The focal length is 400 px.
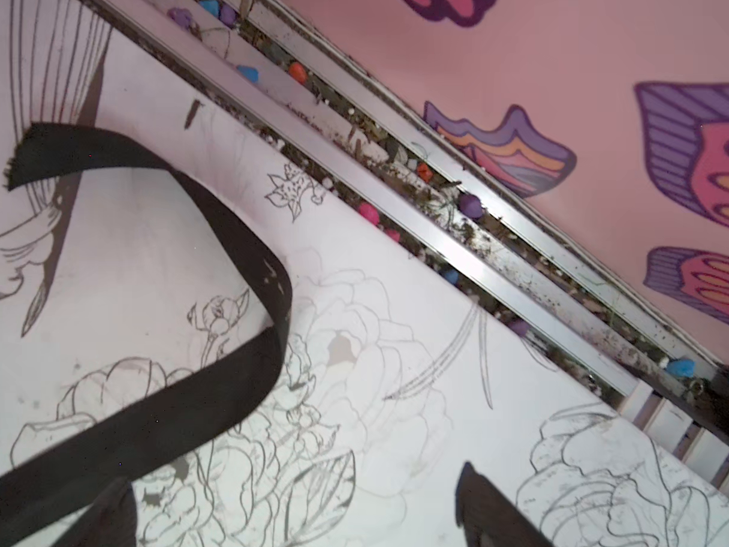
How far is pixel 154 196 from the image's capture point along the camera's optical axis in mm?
139

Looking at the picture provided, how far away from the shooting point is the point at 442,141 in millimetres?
216

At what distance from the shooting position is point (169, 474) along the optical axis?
151 mm

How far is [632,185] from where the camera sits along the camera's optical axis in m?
0.17

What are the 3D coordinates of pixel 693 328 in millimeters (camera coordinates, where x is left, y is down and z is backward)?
(-174, 28, -252)

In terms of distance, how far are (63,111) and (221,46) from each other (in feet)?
0.26

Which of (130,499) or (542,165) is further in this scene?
(542,165)

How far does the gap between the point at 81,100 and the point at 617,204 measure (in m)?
0.21

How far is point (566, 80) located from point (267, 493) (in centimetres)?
17.7

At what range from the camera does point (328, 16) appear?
176mm

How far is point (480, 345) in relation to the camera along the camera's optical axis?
0.18 metres

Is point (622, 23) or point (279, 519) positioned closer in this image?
point (622, 23)

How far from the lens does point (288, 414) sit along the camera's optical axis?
16.2 cm

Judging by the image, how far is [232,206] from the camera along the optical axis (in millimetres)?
148

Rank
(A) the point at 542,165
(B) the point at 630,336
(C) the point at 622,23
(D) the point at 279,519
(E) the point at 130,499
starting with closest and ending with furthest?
(E) the point at 130,499 < (C) the point at 622,23 < (D) the point at 279,519 < (A) the point at 542,165 < (B) the point at 630,336

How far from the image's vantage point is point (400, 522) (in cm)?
18.1

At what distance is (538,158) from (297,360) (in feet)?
0.43

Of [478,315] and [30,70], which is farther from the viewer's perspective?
[478,315]

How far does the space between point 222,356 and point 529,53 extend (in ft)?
0.47

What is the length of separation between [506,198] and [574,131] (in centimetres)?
6.8

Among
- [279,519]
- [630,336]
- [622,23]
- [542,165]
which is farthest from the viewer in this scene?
[630,336]

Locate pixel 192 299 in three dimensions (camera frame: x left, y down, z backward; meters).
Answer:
(0.067, 0.009, -0.147)

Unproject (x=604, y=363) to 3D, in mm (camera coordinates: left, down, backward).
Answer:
(-114, 41, -221)
